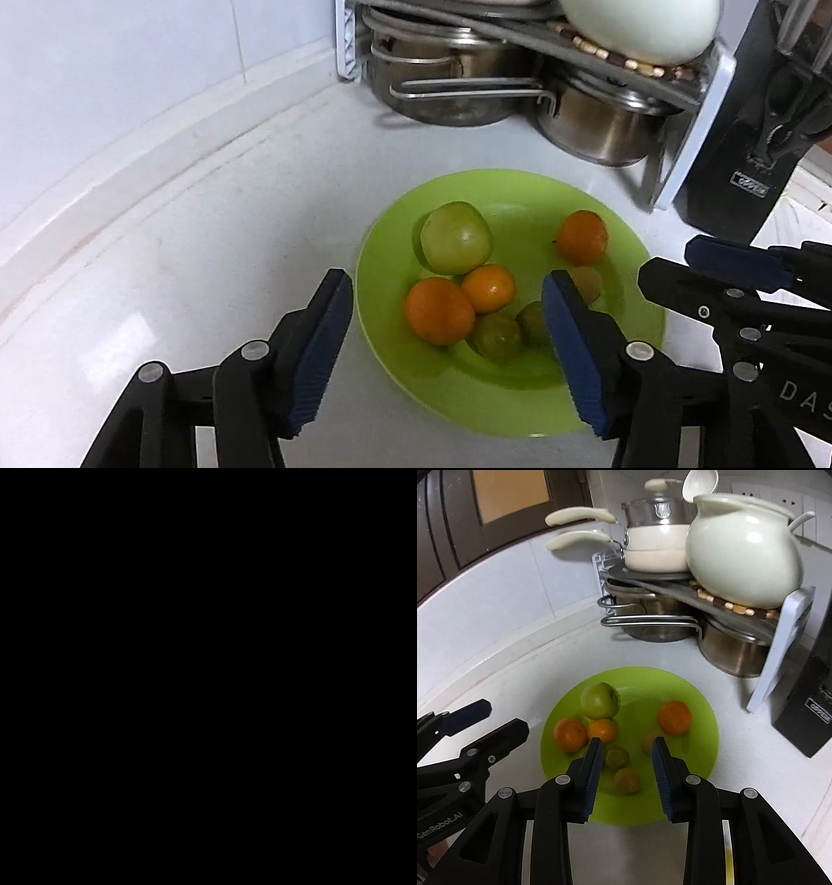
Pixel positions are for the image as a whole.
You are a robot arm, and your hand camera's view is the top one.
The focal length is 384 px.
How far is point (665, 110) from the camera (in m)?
0.326
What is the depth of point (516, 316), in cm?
24.5
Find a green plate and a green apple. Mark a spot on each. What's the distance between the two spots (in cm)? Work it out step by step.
Green plate: at (548, 409), depth ~ 18.5 cm
Green apple: at (456, 237), depth ~ 24.3 cm
Gap across the image ~ 10.8 cm
Depth gap = 24.3 - 18.5 = 5.8 cm
Distance = sqrt(gap across the image**2 + depth gap**2) = sqrt(10.8**2 + 5.8**2) = 12.3 cm
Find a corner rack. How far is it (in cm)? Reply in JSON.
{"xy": [513, 16], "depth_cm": 32.5}
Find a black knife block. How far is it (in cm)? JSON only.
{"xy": [757, 122], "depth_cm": 24.9}
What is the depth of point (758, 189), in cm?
27.3
